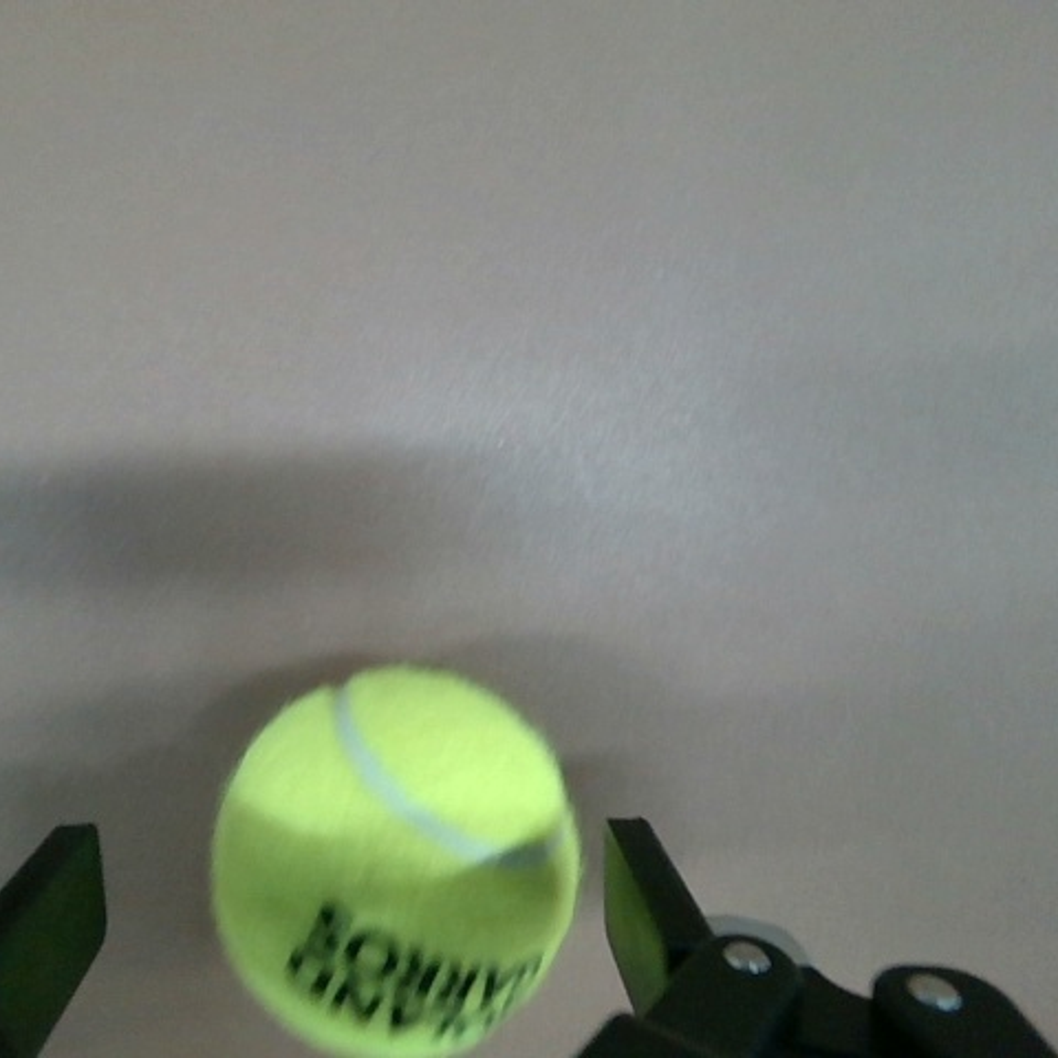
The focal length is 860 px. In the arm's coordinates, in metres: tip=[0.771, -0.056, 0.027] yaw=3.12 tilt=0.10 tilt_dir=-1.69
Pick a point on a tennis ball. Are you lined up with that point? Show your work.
Tennis ball: at (397, 858)
Going straight down, the gripper lands at: (354, 842)
Error right in the image ≈ 0.009 m
Error up in the image ≈ 0.005 m
Image right, in the arm's axes = (cos(yaw), sin(yaw)) = (cos(3.12), sin(3.12)) = (-1.000, 0.022)
Image up, in the arm's axes = (-sin(yaw), cos(yaw)) = (-0.022, -1.000)
Move = error right × image right + error up × image up = 0.009 × (-1.000, 0.022) + 0.005 × (-0.022, -1.000) = (-0.009, -0.005) m
Target = tip + move = (0.771, -0.056) + (-0.009, -0.005) = (0.762, -0.061) m
Length of the move = √((-0.009)² + (-0.005)²) = 0.010 m
Lined up (within 0.02 m)? 0.010 < 0.02, so yes
